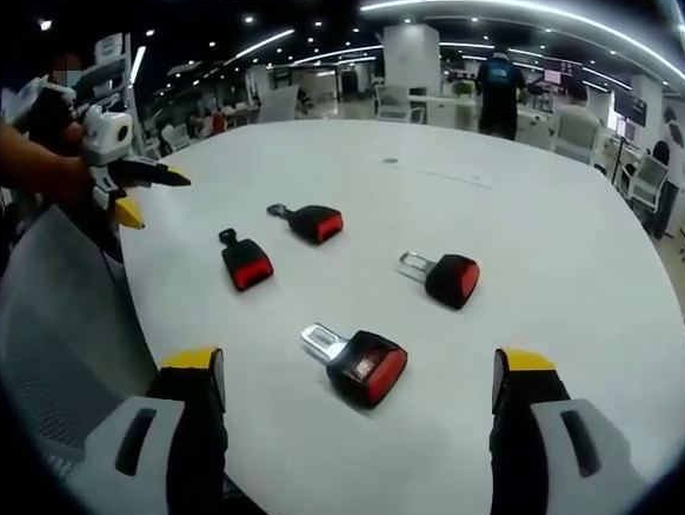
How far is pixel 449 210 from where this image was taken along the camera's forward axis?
1.236 ft

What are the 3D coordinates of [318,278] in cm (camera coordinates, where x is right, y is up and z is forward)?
(-2.8, -2.5, 28.8)

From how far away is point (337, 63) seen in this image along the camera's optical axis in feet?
15.807

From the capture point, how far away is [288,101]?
61.01 inches

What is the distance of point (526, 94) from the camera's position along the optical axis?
1.990 meters

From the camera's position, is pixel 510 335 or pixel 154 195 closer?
pixel 510 335

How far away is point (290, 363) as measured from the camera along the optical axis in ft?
0.672

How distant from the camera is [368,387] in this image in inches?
6.19

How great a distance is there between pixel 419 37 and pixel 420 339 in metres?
5.629

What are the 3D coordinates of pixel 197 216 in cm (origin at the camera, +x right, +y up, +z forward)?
(-32.0, 8.6, 47.5)

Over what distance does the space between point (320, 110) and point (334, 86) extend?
44.51 inches

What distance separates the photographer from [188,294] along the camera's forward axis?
0.938 ft

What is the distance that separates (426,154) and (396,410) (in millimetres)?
637

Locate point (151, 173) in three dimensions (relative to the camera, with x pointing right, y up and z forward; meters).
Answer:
(-0.290, 0.121, 0.277)

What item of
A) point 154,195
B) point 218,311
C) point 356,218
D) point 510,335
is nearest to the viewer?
point 510,335

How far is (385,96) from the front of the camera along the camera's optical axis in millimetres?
2853

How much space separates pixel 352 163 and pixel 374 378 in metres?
0.549

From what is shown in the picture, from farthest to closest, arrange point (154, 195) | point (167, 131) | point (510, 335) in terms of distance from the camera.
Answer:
point (167, 131), point (154, 195), point (510, 335)

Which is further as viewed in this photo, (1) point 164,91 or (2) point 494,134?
(1) point 164,91

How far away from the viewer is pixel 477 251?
29.0 centimetres

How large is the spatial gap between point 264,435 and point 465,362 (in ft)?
0.578

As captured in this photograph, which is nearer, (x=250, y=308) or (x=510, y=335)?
(x=510, y=335)

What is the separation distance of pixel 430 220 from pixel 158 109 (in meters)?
6.957
